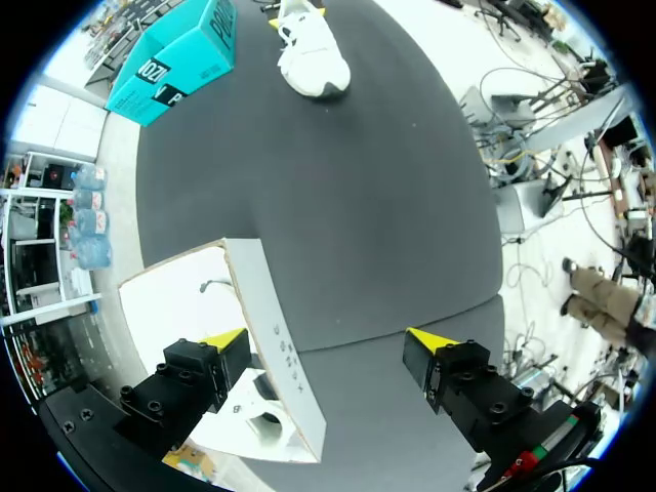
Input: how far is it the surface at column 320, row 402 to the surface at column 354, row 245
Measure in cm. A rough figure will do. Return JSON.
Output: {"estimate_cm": 29}
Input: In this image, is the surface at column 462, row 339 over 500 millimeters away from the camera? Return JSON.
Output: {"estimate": false}
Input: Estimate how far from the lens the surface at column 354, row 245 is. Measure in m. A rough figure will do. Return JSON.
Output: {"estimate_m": 0.31}
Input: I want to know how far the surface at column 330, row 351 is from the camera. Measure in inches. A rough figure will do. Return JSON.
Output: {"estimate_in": 13}
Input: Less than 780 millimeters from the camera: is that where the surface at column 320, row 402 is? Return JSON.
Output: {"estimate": true}
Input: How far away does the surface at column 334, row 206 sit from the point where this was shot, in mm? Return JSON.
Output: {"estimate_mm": 307}
